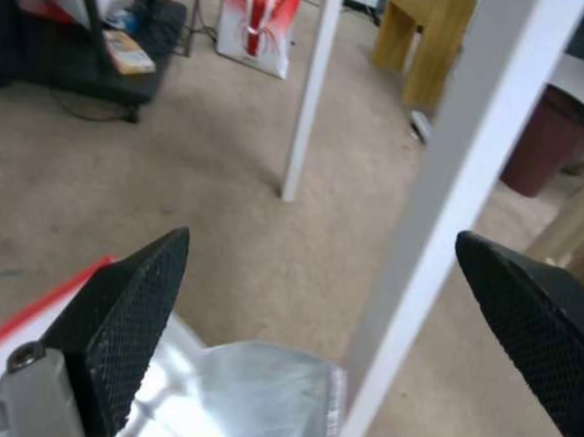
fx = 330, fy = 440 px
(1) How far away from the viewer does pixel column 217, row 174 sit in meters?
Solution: approx. 0.847 m
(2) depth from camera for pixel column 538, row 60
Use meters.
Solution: approx. 0.158 m
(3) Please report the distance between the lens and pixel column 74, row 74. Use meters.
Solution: approx. 0.815 m
